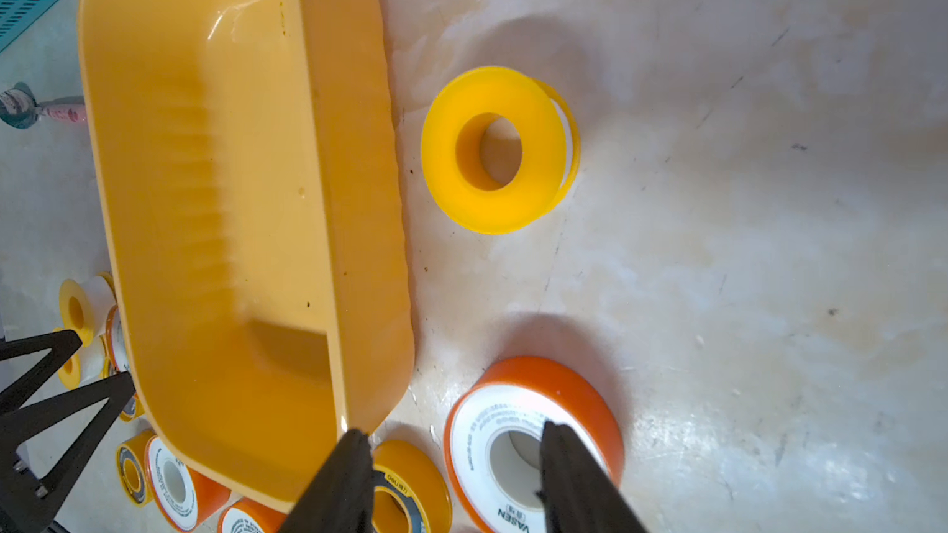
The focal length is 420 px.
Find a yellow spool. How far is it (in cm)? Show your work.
Location: (489, 95)
Endpoints: (462, 74), (534, 220)
Apparent size = √((534 - 462)² + (220 - 74)²) = 163 px
Physical size ≈ 5.7 cm
Distance from the camera = focal length · physical size / apparent size = 420 · 5.7 / 163 = 14.7 cm
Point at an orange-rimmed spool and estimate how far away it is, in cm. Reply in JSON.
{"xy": [526, 392], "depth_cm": 16.5}
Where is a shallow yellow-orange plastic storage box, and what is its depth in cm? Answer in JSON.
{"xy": [232, 22], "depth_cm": 25.1}
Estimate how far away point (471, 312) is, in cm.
20.0
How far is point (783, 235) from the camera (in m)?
0.138
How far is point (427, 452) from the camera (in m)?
0.225
